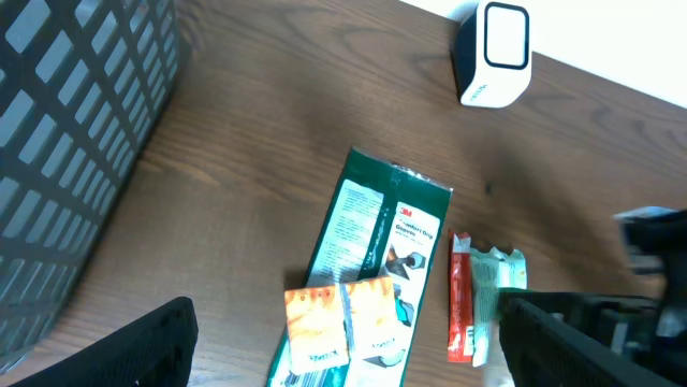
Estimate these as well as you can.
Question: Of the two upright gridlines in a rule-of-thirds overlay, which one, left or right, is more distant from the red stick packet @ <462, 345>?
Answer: left

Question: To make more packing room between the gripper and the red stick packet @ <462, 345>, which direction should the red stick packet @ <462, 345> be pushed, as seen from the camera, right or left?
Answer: right

